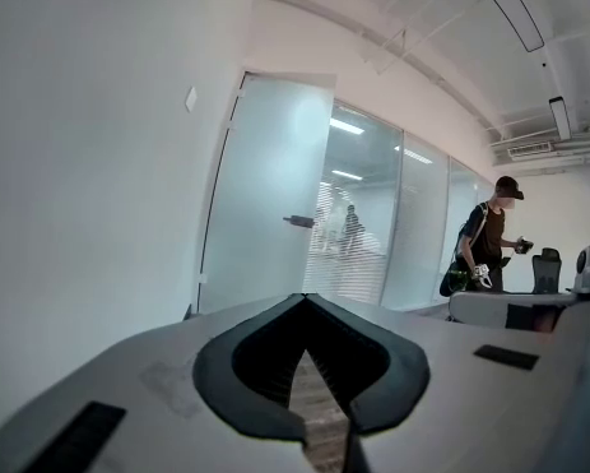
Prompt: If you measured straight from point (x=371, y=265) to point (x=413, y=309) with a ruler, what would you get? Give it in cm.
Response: Roughly 107 cm.

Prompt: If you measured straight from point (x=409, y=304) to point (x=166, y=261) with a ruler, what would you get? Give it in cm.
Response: Roughly 277 cm.

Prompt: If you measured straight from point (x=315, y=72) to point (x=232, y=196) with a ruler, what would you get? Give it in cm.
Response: Roughly 157 cm.

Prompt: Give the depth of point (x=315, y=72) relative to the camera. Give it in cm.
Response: Roughly 155 cm.

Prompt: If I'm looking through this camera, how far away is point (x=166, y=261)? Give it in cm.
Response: Roughly 88 cm.

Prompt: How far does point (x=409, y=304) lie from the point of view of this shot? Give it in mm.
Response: Roughly 2387 mm.

